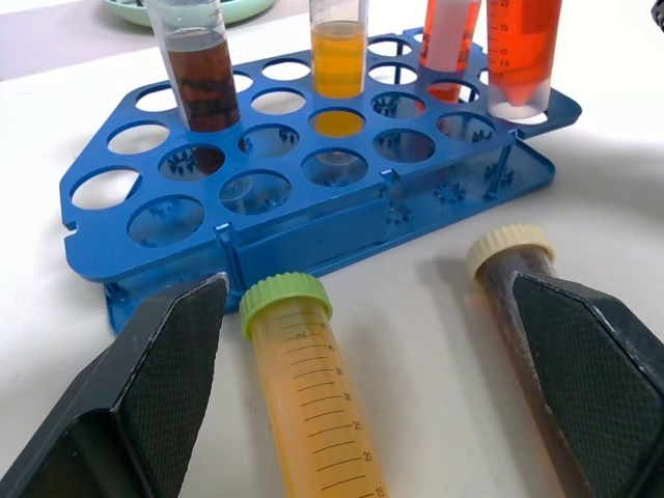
### Work out how far the green cap at pixel (284, 291) is from the camera's viewpoint. I need it in cm. No need to be exact. Reply in plain English.
The depth is 15 centimeters.

### Need depth of the surface at (114, 366) from the camera. I need it in cm. No need to be exact. Reply in plain English.
It's 6 centimeters away.

### Looking at this photo, what's the depth of the surface at (470, 441)? I need it in cm. No need to be exact. Reply in plain English.
13 centimeters.

### what is distance of the surface at (267, 466) to the camera
I need it in cm. No need to be exact. Reply in plain English.
Close to 13 centimeters.

### What's farther from the viewpoint: the surface at (626, 309) or the surface at (421, 312)? Reply in plain English.
The surface at (421, 312) sits farther back.

